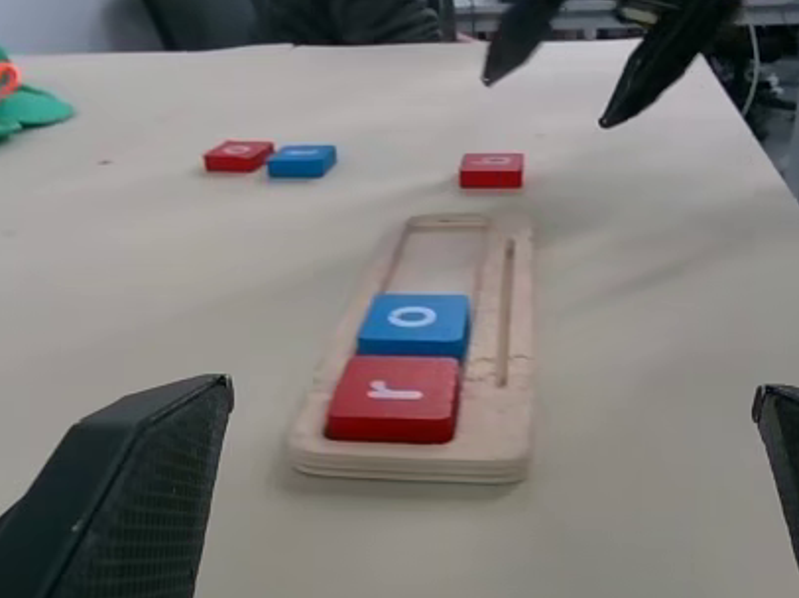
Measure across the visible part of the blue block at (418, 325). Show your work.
Real size ≈ 3.0 cm
Edges: (363, 324), (469, 327)
Size in pixels = √((469 - 363)² + (327 - 324)²) = 106 px
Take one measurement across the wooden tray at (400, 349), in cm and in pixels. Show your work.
Real size ≈ 5.7 cm
Edges: (329, 349), (532, 349)
Size in pixels = 532 - 329 = 203 px
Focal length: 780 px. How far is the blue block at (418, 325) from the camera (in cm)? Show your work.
Depth = focal length · real size / size in pixels = 780 · 3.0 / 106 = 22.1 cm
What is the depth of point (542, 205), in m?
0.333
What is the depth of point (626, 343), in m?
0.230
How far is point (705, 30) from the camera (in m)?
0.325
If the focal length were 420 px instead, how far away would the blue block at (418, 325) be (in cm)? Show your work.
Depth = focal length · real size / size in pixels = 420 · 3.0 / 106 = 11.9 cm
